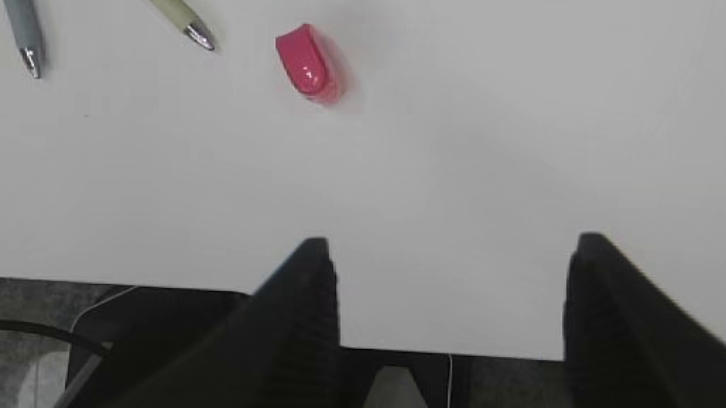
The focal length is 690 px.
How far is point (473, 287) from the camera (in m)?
0.35
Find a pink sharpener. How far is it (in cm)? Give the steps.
Pixel: (312, 72)
Opposite edges: (292, 31), (328, 103)
Size in the image = √((328 - 292)² + (103 - 31)²) = 80 px
Physical size ≈ 4.0 cm
Distance = focal length · physical size / size in the image = 690 · 4.0 / 80 = 34.5 cm
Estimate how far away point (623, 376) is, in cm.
8.9
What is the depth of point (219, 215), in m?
0.36
